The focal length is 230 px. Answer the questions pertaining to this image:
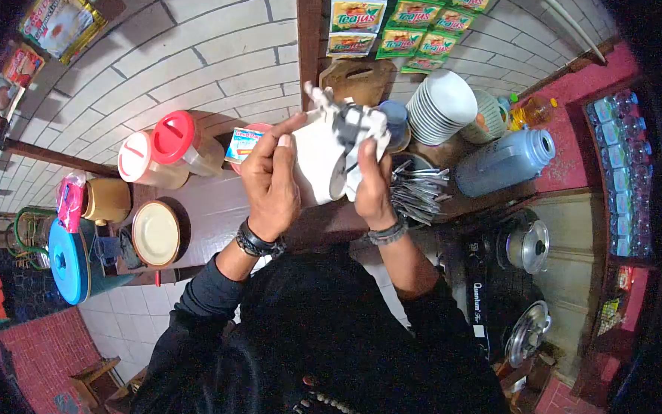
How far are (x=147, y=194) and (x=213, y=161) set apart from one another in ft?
0.937

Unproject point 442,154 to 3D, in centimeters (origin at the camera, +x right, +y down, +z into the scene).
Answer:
(36.5, -17.3, 67.6)

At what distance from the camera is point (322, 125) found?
27.5 cm

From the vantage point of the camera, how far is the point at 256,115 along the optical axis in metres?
0.567

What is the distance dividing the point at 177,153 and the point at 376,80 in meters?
0.477

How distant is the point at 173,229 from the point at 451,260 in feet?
3.177

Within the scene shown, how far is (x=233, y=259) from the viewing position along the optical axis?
0.921 ft

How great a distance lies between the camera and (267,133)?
243 millimetres

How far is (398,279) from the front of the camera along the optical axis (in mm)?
355

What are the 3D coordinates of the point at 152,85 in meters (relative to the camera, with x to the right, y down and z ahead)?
(-0.347, -0.246, 0.301)

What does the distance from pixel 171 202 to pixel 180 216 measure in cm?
5.4

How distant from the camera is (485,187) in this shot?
637 mm

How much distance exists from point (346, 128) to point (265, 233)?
0.512ft

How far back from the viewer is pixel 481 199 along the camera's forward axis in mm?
680

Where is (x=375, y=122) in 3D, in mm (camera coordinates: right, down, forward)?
(51, -95, 245)

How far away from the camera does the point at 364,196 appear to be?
284mm

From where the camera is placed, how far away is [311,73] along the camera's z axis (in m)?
0.401
